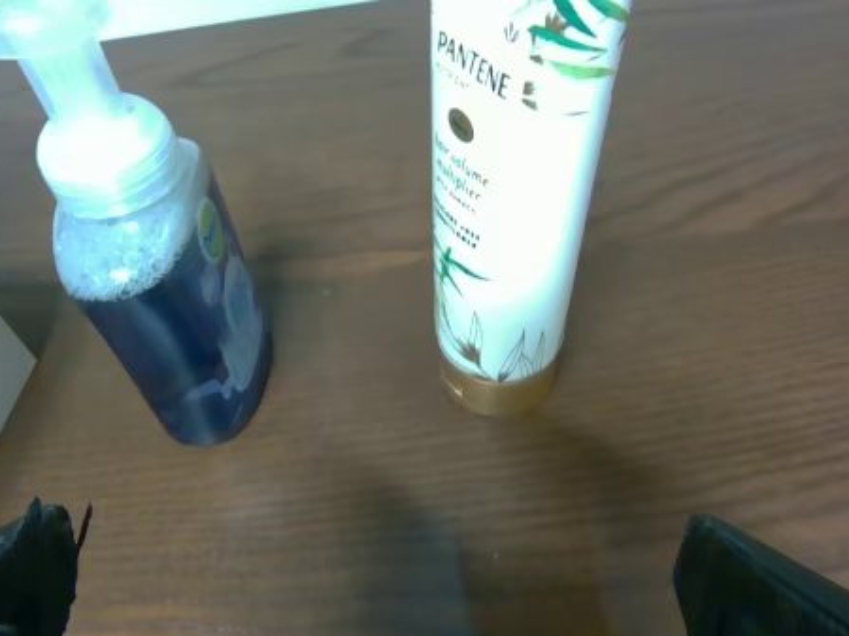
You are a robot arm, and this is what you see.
1. In OpenGL-style texture coordinates with v = 0 at the bottom of the image, which has the greater v, the white Pantene tube or the foam pump bottle at column 146, row 248?
the white Pantene tube
2. Suppose a haze effect is added that grows stronger toward the top of the picture; which of the foam pump bottle at column 146, row 248 or the white Pantene tube looks hazier?
the white Pantene tube
3. A horizontal scan of the image sees the white Pantene tube before the foam pump bottle at column 146, row 248. At which edge, right or left, does the scan finish?
left
4. Sweeping your eyes across this photo in one direction, from which side, right or left, should you start so that the white Pantene tube is seen before the foam pump bottle at column 146, row 248?
right
